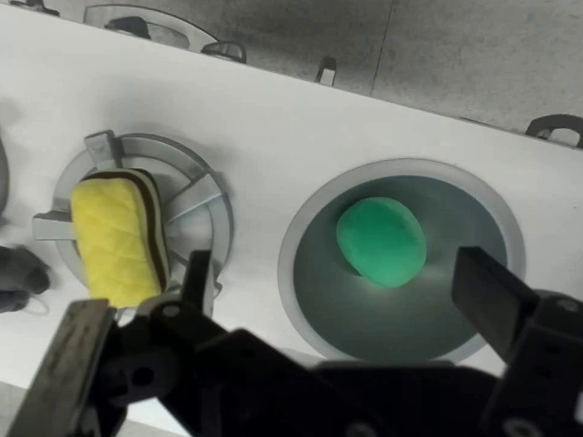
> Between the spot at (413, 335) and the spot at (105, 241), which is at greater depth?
the spot at (413, 335)
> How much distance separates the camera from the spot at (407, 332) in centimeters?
roughly 32.0 centimeters
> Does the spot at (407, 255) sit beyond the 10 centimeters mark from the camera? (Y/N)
Y
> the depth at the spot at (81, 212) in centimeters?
roughly 24.9 centimeters
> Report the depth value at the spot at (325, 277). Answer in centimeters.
roughly 32.1 centimeters
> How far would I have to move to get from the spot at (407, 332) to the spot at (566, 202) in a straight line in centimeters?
roughly 13.0 centimeters
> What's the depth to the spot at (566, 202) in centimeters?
roughly 29.4 centimeters
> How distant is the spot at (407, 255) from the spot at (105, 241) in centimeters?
roughly 19.2 centimeters
